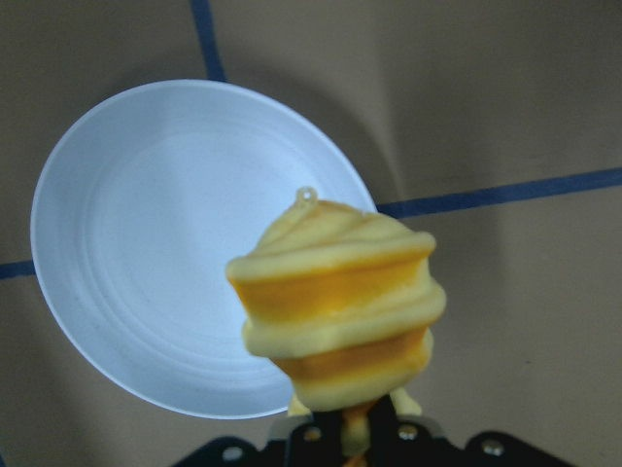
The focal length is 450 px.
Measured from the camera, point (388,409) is 0.128 m away.
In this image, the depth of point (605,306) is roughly 0.268 m.
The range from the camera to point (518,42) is 0.229 m.
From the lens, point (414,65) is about 0.236 m away.
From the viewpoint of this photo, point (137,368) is 0.288 m away.
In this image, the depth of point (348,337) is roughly 0.108 m.
